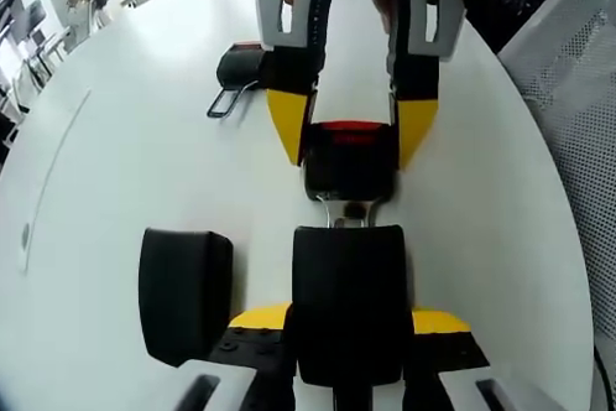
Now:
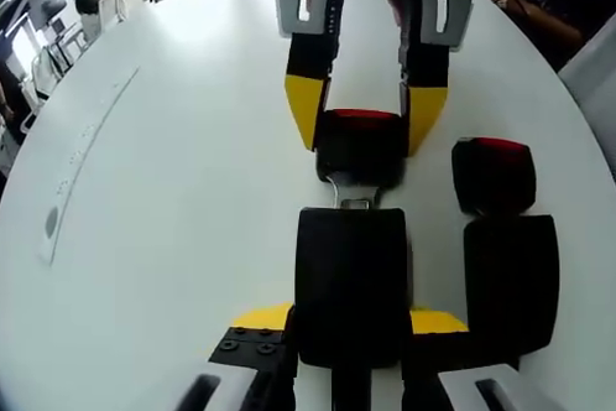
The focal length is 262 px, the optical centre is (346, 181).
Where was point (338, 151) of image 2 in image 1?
moved
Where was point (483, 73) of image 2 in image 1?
hidden
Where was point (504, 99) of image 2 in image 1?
hidden
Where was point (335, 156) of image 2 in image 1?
moved
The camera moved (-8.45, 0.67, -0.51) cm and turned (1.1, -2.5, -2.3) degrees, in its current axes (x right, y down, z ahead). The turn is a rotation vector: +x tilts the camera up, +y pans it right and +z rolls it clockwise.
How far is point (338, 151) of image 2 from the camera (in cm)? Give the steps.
In image 1: it moved, so can't triangulate
Estimated depth ≈ 14.4 cm
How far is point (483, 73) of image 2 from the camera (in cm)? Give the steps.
In image 1: hidden, so can't triangulate
Estimated depth ≈ 21.6 cm
